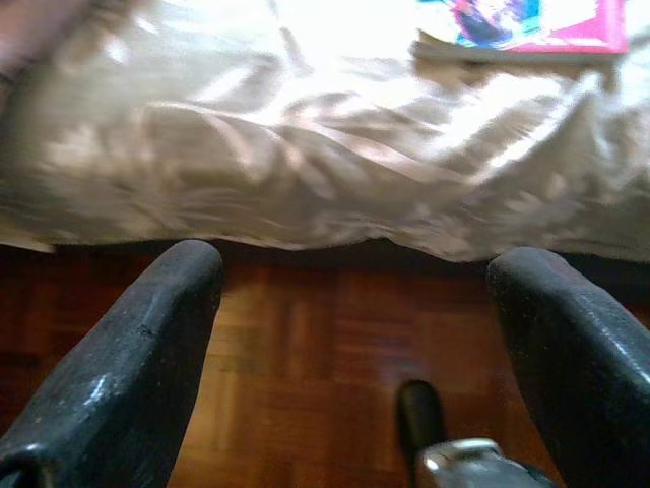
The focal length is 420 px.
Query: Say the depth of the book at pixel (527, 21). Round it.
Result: 11 inches
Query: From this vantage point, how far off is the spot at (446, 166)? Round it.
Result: 11 inches
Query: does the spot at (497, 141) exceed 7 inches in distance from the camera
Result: yep
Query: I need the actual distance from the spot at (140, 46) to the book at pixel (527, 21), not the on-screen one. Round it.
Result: 10 inches
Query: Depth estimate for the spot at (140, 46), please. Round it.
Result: 11 inches
